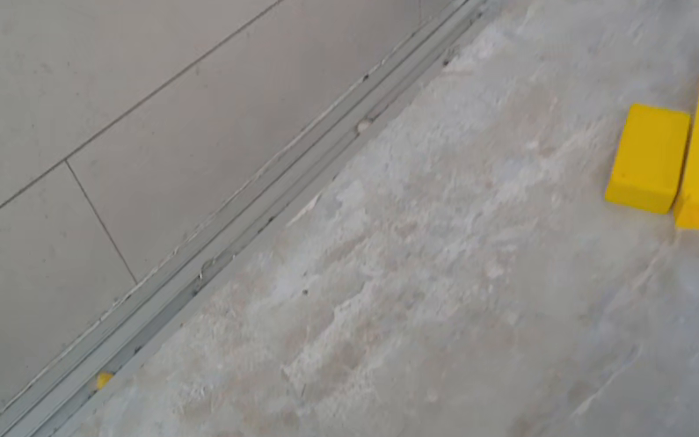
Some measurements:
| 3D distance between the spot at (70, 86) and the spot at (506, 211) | 8.4 in. |
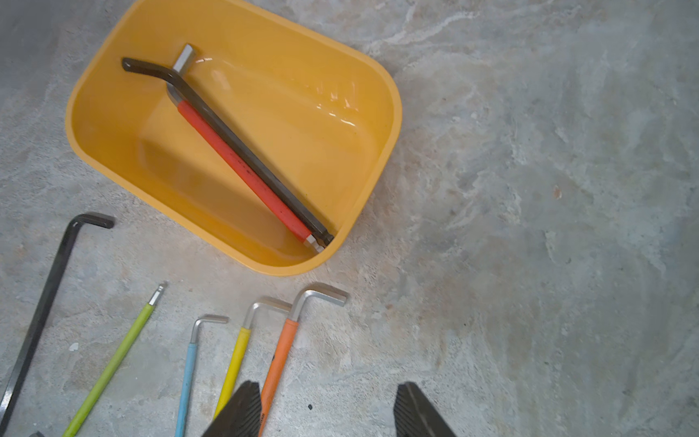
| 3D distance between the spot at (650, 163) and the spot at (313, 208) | 11.4 in. |
